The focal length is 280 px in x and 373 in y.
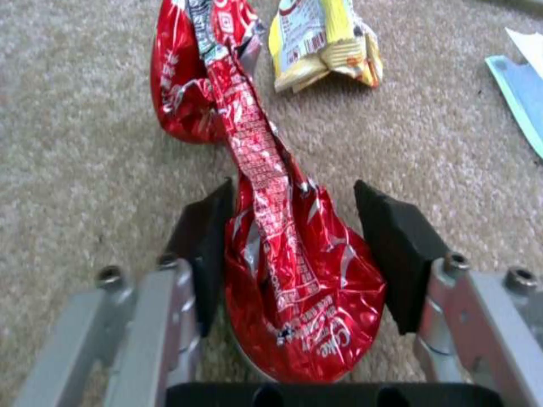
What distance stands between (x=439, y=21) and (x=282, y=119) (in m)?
0.17

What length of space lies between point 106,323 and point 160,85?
7.3 cm

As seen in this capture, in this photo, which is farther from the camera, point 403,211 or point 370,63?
point 370,63

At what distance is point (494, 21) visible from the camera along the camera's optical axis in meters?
0.24

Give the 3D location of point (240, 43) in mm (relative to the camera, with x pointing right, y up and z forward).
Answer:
(-13, 49, 112)

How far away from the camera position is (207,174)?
0.449 ft

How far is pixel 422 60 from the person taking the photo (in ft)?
0.66

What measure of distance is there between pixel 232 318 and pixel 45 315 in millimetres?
72

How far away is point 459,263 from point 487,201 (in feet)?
0.32

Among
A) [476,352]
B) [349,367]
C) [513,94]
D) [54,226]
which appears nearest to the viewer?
[476,352]

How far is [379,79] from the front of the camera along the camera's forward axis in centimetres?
17.6

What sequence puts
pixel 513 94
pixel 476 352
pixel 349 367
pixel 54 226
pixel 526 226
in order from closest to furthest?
pixel 476 352 → pixel 349 367 → pixel 54 226 → pixel 526 226 → pixel 513 94

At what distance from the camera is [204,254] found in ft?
0.27

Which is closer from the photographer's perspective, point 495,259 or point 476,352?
point 476,352

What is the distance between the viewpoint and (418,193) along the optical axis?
0.14 m

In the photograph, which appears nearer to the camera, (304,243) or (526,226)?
(304,243)

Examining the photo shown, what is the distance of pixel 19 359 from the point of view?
9.8cm

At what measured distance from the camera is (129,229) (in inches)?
4.81

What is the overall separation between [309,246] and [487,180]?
0.13 m

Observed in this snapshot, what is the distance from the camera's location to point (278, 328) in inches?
3.38

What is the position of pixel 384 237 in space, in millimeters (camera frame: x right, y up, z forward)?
(41, -9, 99)

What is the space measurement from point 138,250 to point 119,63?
3.78 inches

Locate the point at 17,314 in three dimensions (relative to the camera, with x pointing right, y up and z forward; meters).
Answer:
(-0.095, -0.031, 0.103)
